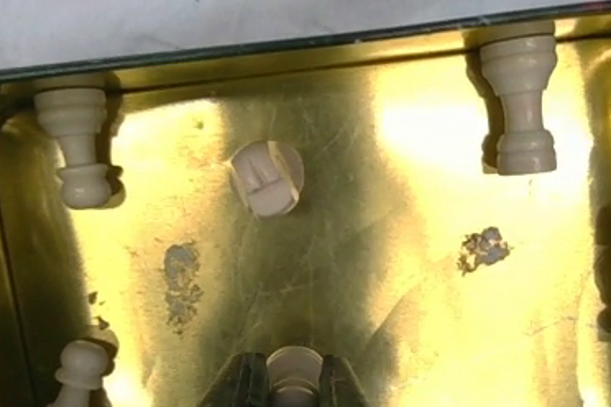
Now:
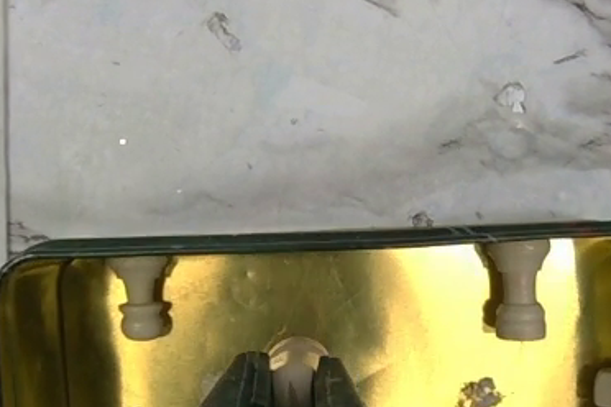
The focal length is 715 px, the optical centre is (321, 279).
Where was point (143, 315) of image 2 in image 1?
[85, 179]
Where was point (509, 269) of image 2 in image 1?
[509, 91]
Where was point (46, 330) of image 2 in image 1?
out of view
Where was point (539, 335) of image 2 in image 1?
[549, 167]
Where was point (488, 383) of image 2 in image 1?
[493, 233]
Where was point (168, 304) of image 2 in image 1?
[117, 168]
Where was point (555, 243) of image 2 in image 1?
[561, 56]
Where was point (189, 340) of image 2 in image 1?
[145, 209]
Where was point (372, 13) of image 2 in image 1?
out of view
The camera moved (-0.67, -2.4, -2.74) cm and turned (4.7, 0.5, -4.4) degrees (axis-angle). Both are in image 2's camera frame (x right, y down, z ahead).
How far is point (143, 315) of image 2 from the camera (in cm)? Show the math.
Match in image 1: (85, 179)
Lens distortion: small
With the camera's turn undone = (85, 179) rotated by (-4.7, -0.5, 4.4) degrees = (86, 220)
Disparity in y = 220 - 315 = -95 px
Pixels from centre = 220 - 279 = -59 px
Depth = (focal length * move down - pixels from centre * move ahead) / disparity = (715 * (-2.4) - (-59) * (-2.74)) / (-95) = (-1716 - 161.66) / (-95) = -1877.66 / (-95) = 19.8 cm
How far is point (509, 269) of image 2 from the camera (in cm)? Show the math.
Match in image 1: (509, 91)
Lens distortion: small
With the camera's turn undone = (509, 91) rotated by (-4.7, -0.5, 4.4) degrees = (511, 167)
Disparity in y = 167 - 269 = -102 px
Pixels from centre = 167 - 279 = -112 px
Depth = (focal length * move down - pixels from centre * move ahead) / disparity = (715 * (-2.4) - (-112) * (-2.74)) / (-102) = (-1716 - 306.88) / (-102) = -2022.88 / (-102) = 19.8 cm
